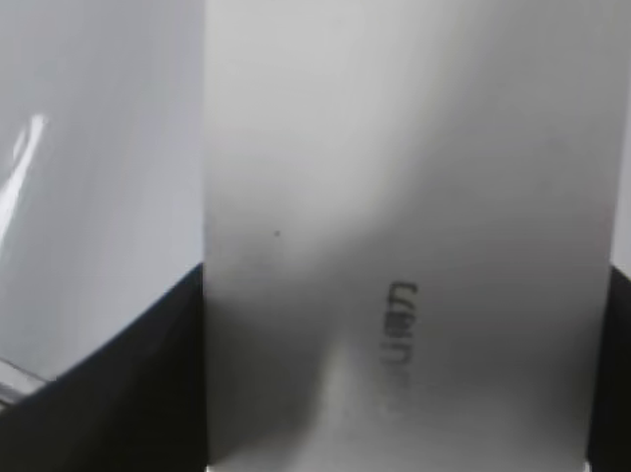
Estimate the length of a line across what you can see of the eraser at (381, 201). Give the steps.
Real span ≈ 6.0 cm
Endpoints: (206, 201), (615, 201)
Span in pixels = 615 − 206 = 409 px
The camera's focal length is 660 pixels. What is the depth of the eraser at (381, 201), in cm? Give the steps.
Distance = focal length × real span / span in pixels = 660 × 6.0 / 409 = 9.7 cm
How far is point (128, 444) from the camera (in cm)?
7.2
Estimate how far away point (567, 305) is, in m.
0.099
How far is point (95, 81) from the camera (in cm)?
30.4
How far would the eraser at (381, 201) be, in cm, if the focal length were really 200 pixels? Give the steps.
Distance = focal length × real span / span in pixels = 200 × 6.0 / 409 = 2.9 cm
